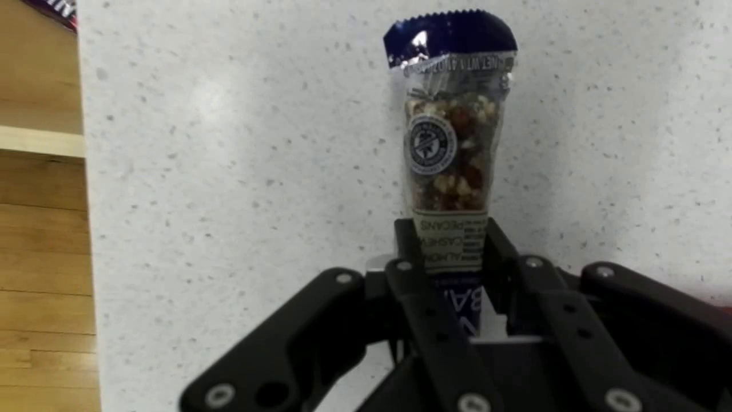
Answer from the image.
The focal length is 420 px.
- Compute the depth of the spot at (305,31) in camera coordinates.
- 16.5 cm.
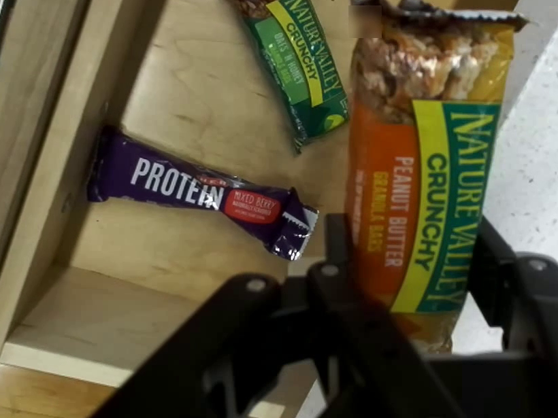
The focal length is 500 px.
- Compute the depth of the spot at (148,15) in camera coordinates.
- 30.1 cm.
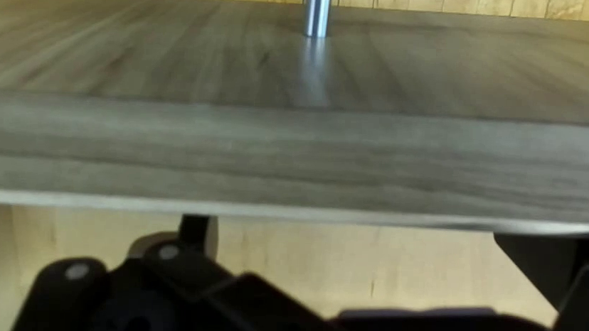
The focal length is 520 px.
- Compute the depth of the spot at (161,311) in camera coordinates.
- 10.7 cm.
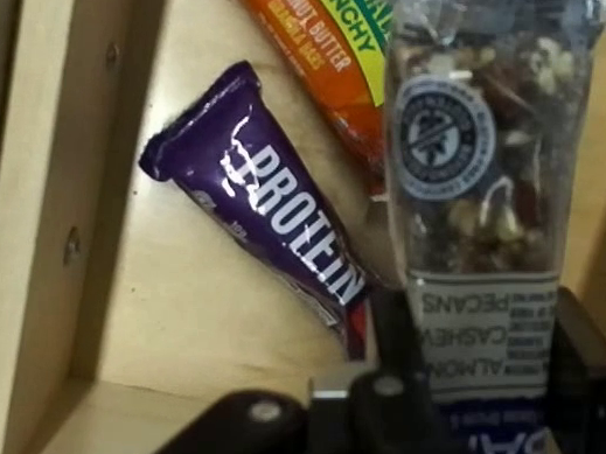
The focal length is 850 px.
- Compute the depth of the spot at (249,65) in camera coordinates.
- 28.4 cm.
